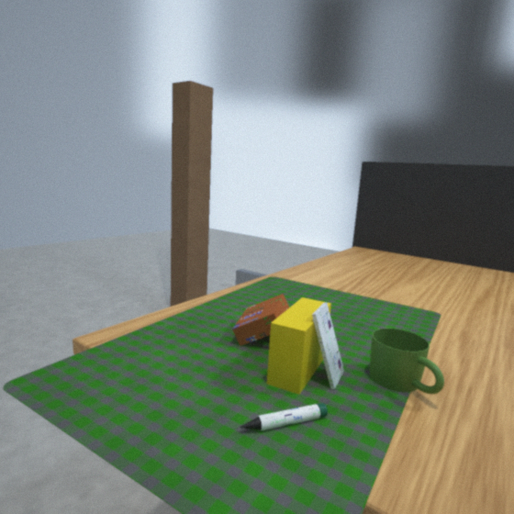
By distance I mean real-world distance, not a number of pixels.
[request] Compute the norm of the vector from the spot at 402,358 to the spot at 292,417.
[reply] 6.8 inches
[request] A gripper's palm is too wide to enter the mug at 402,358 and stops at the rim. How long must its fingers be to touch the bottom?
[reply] 2.2 inches
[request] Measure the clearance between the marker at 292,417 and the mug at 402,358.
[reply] 4.4 inches
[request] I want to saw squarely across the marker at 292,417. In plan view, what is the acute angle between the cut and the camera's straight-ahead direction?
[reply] 22°
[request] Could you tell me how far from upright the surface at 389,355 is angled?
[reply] 1°
